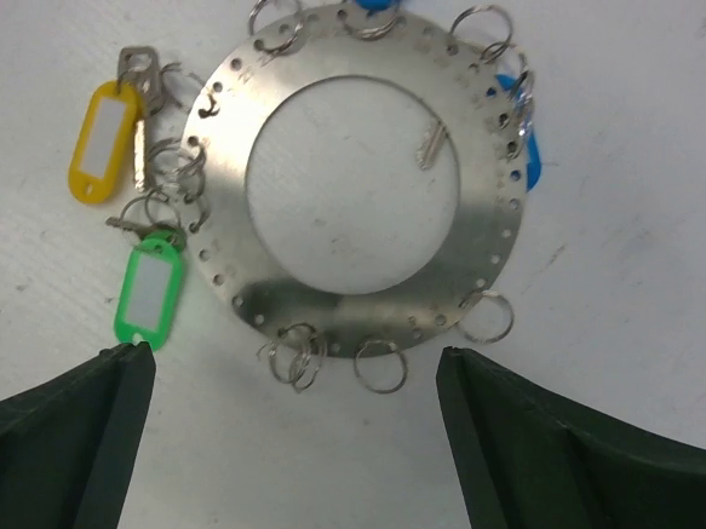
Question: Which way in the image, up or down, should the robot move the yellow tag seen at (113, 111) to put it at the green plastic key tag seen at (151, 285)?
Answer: Down

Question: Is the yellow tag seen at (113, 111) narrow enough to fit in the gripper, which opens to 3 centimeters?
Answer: Yes

